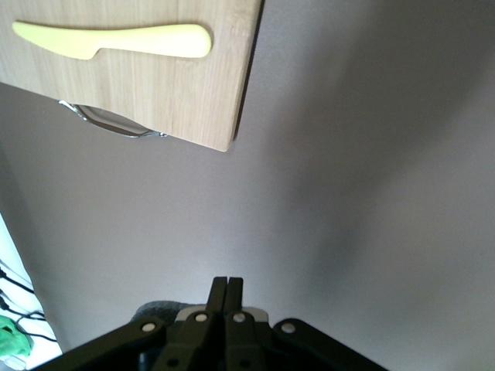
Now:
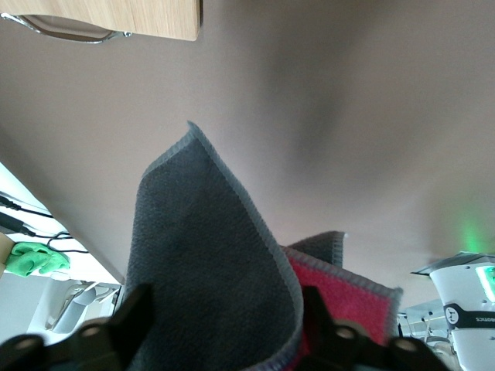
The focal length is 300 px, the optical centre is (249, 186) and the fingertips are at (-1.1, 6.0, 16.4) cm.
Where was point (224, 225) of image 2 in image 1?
out of view
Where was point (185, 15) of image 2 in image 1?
[221, 128]
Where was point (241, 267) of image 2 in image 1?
out of view
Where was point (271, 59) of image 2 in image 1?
[296, 182]
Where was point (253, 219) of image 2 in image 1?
out of view
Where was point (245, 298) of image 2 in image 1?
out of view
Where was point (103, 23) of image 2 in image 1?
[143, 122]
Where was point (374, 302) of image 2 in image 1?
out of view
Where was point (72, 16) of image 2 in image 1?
[118, 112]
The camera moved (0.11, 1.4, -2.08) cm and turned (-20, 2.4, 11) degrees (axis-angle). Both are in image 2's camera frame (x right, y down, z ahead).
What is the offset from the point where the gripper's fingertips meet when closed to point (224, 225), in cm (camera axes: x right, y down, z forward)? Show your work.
In image 1: out of view, so can't triangulate
Depth ≈ 16.3 cm
Right of the camera = (x − centre x) × depth ÷ focal length = (224 − 249) × 16.3 ÷ 300 = -1.4 cm
Down from the camera = (y − centre y) × depth ÷ focal length = (225 − 186) × 16.3 ÷ 300 = 2.1 cm
From the fingertips = (right, down, depth) − fingertips = (-1.4, 2.1, 16.3) − (-1.1, 6.0, 16.4) = (-0.3, -3.9, -0.1) cm
If I closed now, would that point be between the fingertips? no
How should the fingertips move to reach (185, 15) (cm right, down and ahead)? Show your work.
In image 1: (221, 128)
Lens distortion: small
Without the rotation = (221, 128) rotated by (20, -2.4, -11) degrees = (180, 15)
Parallax in x = 180 − 185 = -5 px, too small to triangulate
Depth ≈ 24.5 cm
Right of the camera ≈ -5.3 cm
Down from the camera ≈ -14.2 cm
From the fingertips = (right, down, depth) − fingertips = (-5.3, -14.2, 24.5) − (-1.1, 6.0, 16.4) = (-4.2, -20.2, 8.1) cm
If I closed now, would that point be between the fingertips? no
